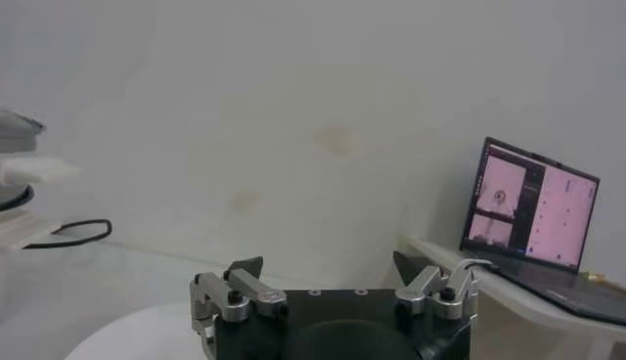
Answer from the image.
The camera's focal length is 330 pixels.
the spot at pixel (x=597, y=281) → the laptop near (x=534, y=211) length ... 248 millimetres.
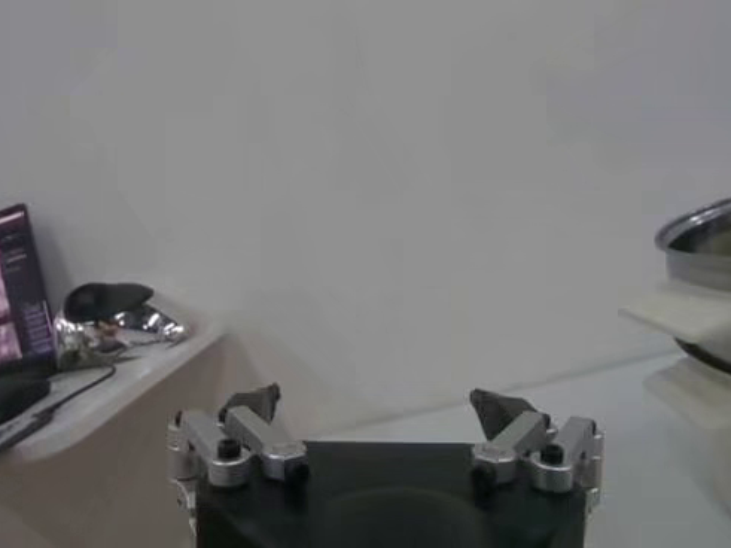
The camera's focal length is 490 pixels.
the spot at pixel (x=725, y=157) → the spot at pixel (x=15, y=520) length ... 1233 millimetres.
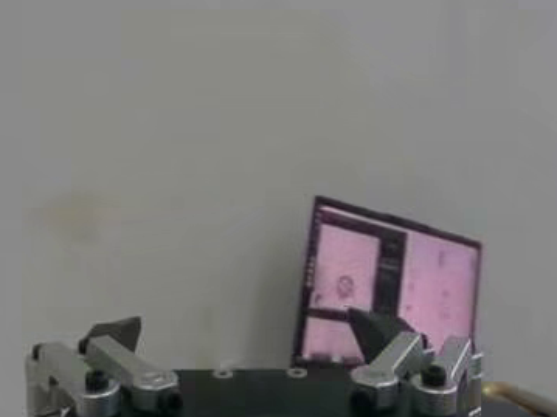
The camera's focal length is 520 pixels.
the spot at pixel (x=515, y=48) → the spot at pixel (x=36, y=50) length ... 813 millimetres.
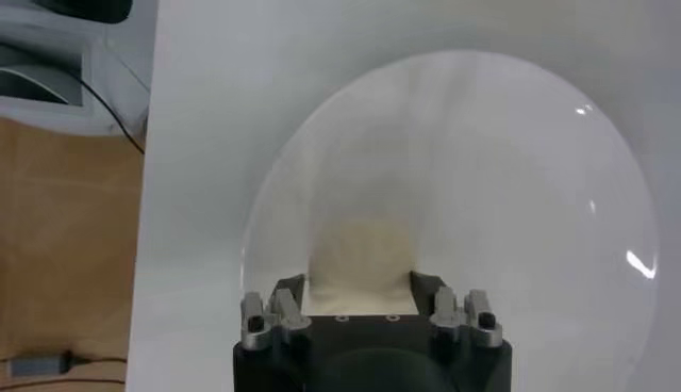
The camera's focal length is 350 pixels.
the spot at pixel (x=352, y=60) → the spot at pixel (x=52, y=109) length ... 797 millimetres.
